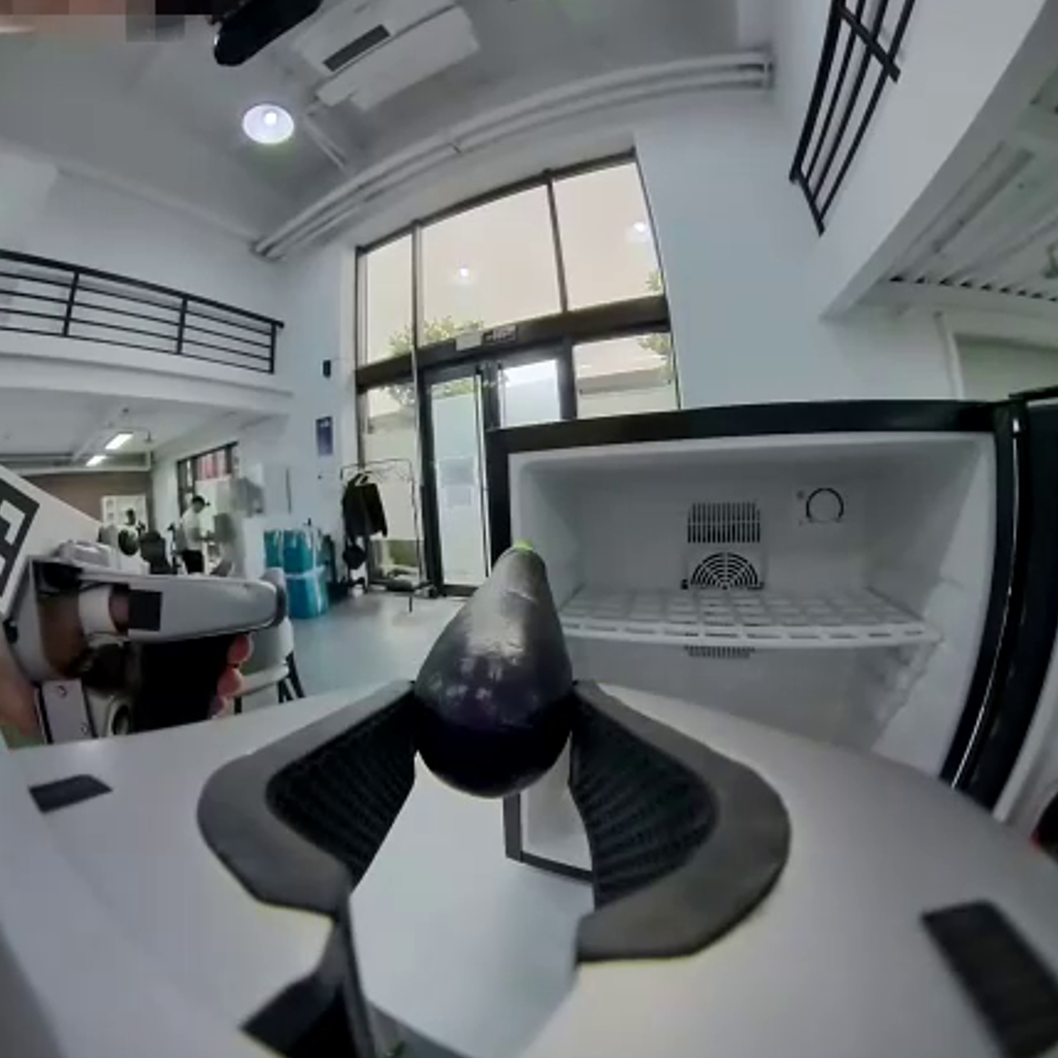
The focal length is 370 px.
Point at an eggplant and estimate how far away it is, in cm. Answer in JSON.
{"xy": [496, 679], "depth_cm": 8.3}
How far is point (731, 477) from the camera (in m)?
0.393
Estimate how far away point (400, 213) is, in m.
3.665
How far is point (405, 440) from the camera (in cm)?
401.3
